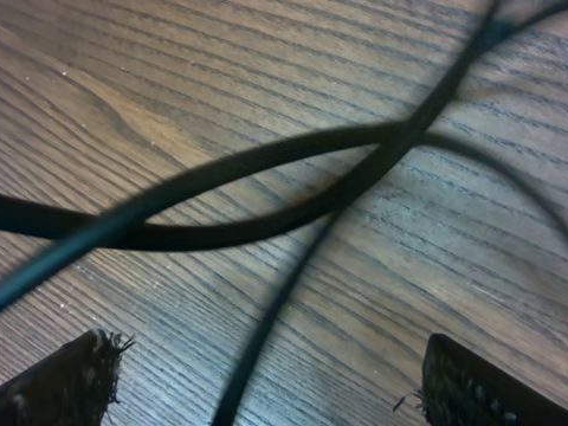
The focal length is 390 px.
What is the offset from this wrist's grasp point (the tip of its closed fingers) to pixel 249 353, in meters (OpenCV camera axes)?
(-0.012, 0.024, 0.065)

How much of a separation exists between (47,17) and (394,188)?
6.88 inches

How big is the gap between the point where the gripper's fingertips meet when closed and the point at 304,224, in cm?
6.9

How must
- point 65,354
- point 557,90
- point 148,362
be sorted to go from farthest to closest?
point 148,362 > point 557,90 > point 65,354

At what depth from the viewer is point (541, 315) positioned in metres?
0.143

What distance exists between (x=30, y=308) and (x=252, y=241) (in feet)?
0.367

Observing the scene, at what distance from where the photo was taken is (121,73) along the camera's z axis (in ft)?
0.552

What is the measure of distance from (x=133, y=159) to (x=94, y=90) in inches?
1.46

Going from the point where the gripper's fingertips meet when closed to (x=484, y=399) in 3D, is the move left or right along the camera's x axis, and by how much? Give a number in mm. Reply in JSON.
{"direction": "right", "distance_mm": 38}

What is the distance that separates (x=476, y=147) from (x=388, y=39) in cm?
5.4

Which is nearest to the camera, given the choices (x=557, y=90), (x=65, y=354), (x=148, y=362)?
(x=65, y=354)

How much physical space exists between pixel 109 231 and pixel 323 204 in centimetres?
9.6

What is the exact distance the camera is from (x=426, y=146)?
0.149m

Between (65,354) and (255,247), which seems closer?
(65,354)

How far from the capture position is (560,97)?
14.2cm

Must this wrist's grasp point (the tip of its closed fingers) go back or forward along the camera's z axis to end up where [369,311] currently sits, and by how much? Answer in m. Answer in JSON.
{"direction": "forward", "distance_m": 0.058}

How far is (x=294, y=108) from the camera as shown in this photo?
15.7 centimetres

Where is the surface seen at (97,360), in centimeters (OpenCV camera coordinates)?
(-4.2, 3.3, 8.6)

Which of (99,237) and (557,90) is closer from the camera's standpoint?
(557,90)

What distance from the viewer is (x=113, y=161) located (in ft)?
0.554

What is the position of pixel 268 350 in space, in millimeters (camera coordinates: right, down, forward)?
(-7, 57, 159)

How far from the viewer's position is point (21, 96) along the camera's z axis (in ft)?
0.577

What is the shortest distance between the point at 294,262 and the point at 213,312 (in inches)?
1.61

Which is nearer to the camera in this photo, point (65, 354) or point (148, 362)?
point (65, 354)

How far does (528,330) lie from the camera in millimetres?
144

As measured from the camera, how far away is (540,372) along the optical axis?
5.64 inches

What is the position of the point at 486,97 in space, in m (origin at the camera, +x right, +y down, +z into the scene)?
(0.077, -0.044, 0.146)
